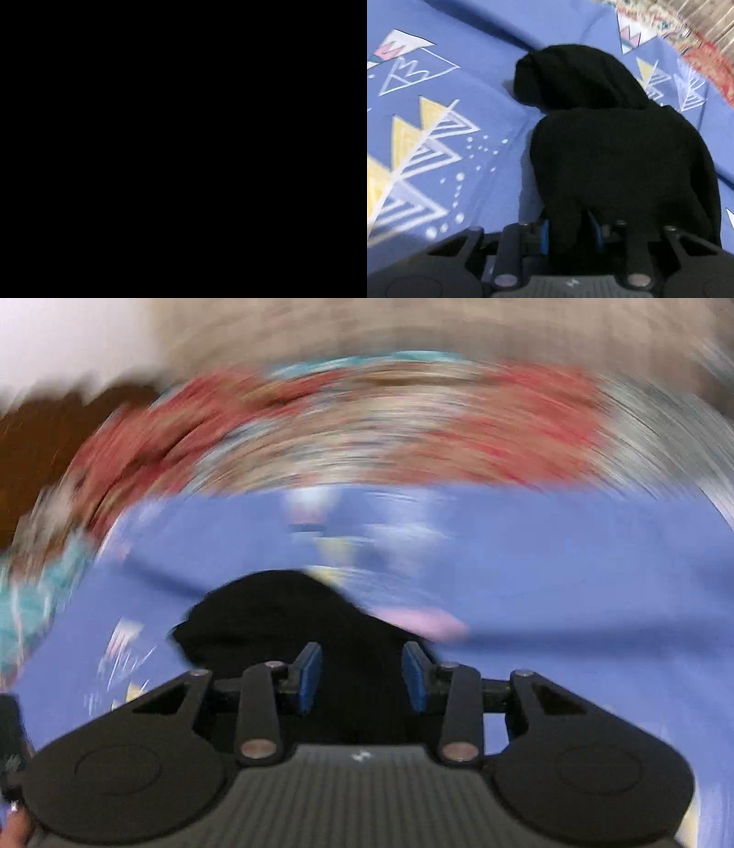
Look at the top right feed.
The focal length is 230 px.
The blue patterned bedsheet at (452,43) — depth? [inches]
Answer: 9.7
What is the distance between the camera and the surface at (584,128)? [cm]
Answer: 16.6
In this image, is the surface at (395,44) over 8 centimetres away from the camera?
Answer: Yes
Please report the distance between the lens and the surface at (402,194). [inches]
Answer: 5.0
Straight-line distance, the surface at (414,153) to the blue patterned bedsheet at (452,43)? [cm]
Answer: 17.1
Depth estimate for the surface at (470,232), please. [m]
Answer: 0.089
